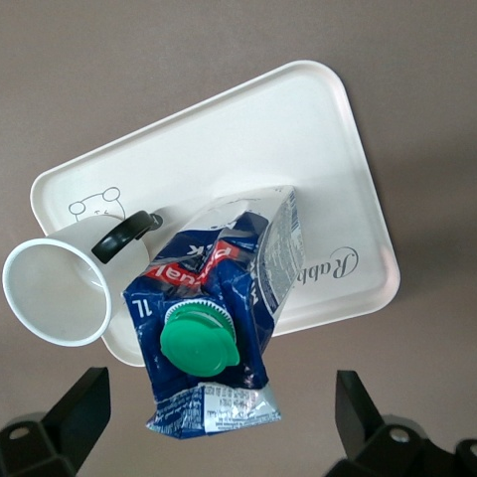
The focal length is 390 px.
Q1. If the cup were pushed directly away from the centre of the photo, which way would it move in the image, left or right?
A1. left

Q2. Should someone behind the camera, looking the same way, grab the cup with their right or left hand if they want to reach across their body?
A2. right

